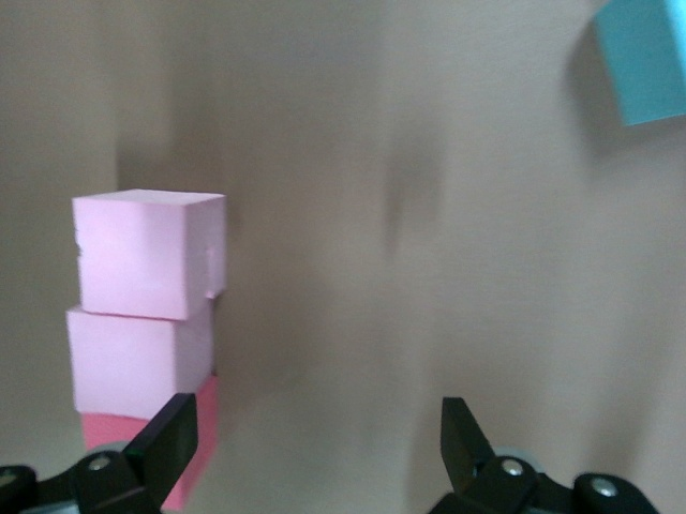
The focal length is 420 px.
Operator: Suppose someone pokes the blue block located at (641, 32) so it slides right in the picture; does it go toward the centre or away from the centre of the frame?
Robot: away from the centre
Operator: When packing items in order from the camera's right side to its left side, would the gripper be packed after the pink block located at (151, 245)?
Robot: no
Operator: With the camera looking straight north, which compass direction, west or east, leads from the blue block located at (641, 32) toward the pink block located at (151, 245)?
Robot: west
